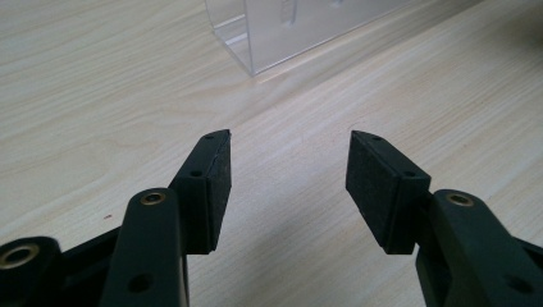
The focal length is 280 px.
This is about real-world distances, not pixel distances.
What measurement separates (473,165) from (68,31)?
0.31m

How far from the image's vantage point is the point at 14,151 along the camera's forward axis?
0.17 metres

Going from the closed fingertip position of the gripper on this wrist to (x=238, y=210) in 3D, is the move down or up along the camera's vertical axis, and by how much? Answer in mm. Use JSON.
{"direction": "down", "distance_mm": 27}

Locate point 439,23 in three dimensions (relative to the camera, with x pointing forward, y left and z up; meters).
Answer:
(0.216, -0.132, 0.102)

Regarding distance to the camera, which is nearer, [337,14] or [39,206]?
[39,206]

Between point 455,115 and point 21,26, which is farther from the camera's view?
point 21,26

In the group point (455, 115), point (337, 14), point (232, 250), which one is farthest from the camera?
point (337, 14)

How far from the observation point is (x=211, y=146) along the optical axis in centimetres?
9.4

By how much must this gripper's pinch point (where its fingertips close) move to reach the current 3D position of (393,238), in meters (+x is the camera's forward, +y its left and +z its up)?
(-0.034, -0.024, -0.022)

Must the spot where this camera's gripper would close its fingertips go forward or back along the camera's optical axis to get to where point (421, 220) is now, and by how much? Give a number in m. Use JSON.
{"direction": "back", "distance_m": 0.041}

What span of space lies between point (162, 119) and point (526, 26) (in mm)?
276

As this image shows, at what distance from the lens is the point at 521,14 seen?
21.8 centimetres

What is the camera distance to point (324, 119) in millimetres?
170

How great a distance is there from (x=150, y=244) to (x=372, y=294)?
0.10 meters

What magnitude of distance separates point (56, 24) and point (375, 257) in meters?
0.30

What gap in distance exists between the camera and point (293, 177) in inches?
5.93

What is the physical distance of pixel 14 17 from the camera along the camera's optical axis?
23.9 cm

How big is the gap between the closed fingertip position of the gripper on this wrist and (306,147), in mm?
50

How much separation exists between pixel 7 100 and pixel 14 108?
0.01 meters

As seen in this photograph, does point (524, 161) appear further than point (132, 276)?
Yes

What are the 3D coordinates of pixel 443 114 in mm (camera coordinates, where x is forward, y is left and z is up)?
(169, -106, 24)

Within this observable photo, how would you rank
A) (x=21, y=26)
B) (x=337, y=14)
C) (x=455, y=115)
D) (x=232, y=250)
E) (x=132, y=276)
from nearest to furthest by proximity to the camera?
(x=132, y=276) → (x=232, y=250) → (x=455, y=115) → (x=337, y=14) → (x=21, y=26)

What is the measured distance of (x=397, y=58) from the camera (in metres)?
0.20

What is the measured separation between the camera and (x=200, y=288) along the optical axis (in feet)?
0.40

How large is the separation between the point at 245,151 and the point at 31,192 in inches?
4.66

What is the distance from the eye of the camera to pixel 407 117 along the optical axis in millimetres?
169

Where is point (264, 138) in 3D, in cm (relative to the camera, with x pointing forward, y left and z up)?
(16.4, 0.4, 0.9)
